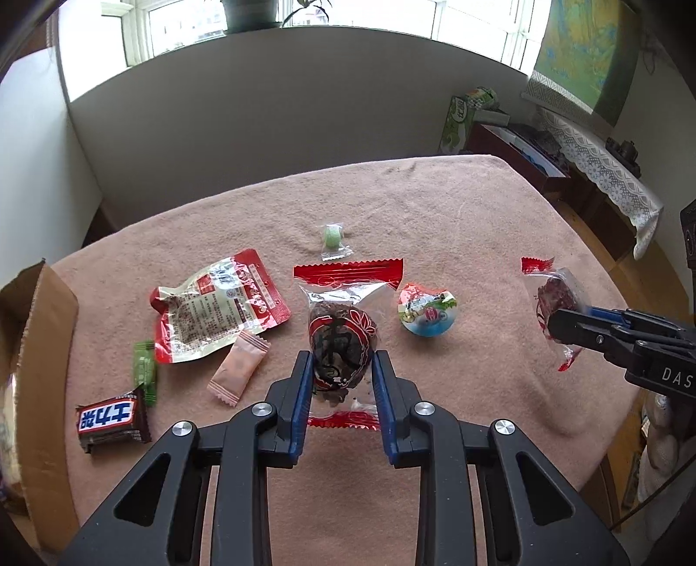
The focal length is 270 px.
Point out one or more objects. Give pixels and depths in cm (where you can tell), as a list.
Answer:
- round green sweet (332, 237): 22.0 cm
- open cardboard box (39, 348)
- green candy (145, 372): 14.7 cm
- jelly cup (428, 309): 17.4 cm
- pink sachet (237, 368): 15.6 cm
- dark cake (341, 339): 11.4 cm

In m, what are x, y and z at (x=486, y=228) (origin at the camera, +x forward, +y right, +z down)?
(0.254, 0.155, -0.066)

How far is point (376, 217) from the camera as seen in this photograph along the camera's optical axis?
0.819 ft

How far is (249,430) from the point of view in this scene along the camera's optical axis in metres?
0.067

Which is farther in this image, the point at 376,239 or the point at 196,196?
the point at 196,196

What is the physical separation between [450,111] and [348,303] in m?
0.918

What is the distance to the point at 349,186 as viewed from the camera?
27.9 centimetres

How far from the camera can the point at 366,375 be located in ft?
0.384

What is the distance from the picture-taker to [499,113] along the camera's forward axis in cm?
64.3

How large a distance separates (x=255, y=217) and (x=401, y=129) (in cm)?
72.0

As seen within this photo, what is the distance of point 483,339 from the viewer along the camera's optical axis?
0.180 meters

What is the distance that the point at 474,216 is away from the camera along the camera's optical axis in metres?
0.264

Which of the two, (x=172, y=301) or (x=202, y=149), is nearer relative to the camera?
(x=172, y=301)

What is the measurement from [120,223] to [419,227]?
846 mm

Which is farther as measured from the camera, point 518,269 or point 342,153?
point 342,153

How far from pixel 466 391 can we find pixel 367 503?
0.096 m

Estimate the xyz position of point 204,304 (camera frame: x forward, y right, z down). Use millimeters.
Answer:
(173, -99, 11)

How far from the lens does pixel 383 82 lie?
0.587 metres
